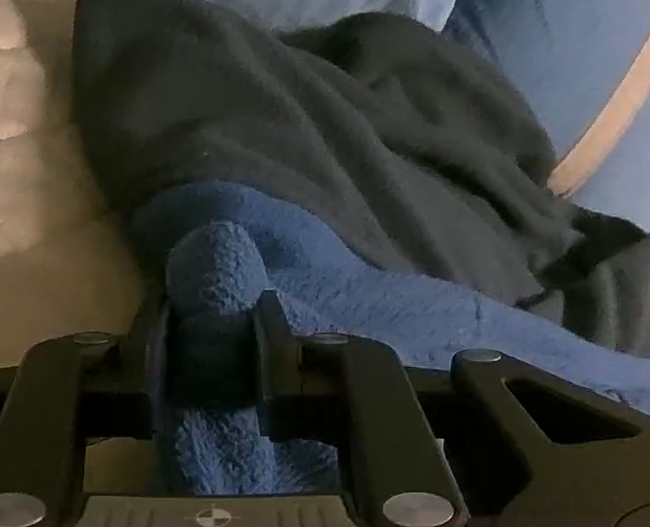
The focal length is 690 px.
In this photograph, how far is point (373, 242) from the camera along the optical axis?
267mm

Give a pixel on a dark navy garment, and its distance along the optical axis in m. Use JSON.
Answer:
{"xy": [312, 106], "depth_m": 0.291}

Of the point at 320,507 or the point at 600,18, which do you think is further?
the point at 600,18

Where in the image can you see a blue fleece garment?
(312, 301)

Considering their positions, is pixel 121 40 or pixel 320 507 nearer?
pixel 320 507

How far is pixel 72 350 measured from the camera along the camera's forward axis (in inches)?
3.71

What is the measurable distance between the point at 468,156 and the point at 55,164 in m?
0.260

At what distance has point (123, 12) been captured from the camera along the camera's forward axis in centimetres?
26.2

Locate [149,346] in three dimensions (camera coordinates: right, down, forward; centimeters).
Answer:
(-2.7, 1.4, 10.5)

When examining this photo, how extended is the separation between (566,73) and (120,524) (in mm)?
514

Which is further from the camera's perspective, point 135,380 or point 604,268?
point 604,268

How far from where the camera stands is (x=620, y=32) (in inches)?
19.60

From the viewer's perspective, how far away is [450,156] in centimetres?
40.2

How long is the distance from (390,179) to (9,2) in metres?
0.192

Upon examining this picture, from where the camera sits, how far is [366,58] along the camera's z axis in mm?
380

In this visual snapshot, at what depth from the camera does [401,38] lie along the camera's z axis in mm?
388

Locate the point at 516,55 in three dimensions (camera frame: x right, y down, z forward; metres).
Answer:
(0.146, -0.148, 0.472)

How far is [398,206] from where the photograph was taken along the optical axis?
0.300 meters

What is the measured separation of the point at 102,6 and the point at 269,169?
0.354 feet
